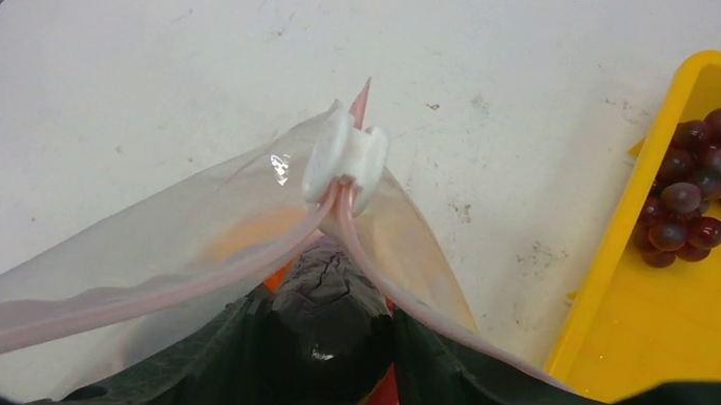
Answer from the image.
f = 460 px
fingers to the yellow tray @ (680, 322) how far roughly 0.302 metres
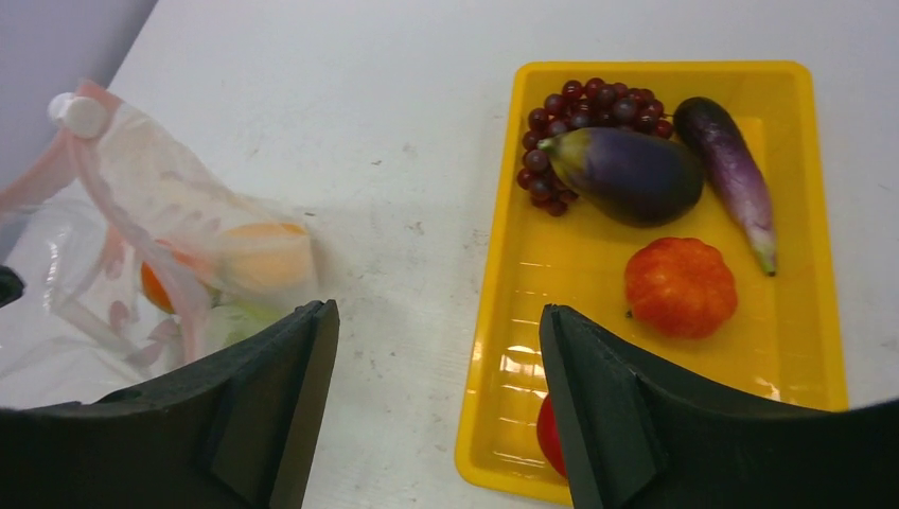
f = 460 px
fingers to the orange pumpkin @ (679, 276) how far roughly 0.253 metres
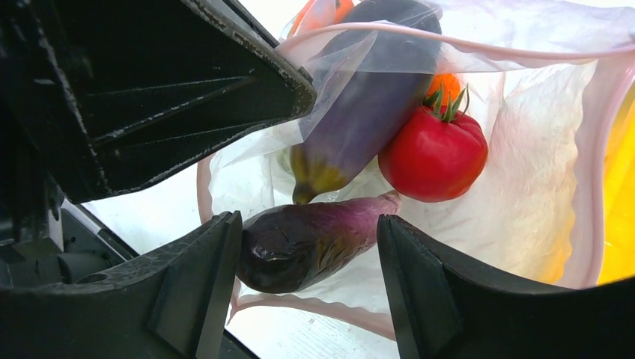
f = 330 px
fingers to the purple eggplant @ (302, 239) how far roughly 0.010 metres
